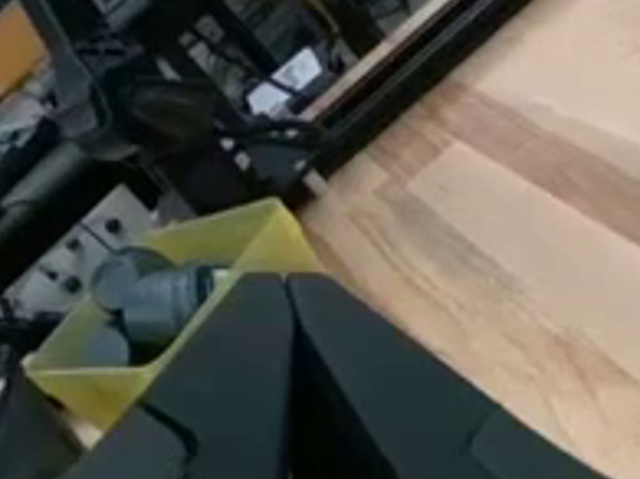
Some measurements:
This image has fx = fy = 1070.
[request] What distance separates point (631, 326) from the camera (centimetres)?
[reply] 43.2
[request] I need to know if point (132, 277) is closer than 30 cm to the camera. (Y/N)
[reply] N
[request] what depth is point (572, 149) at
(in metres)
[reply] 0.570
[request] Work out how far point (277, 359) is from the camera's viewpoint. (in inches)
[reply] 3.3
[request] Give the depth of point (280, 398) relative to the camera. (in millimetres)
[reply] 78
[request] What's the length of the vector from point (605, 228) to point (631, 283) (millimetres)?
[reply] 50
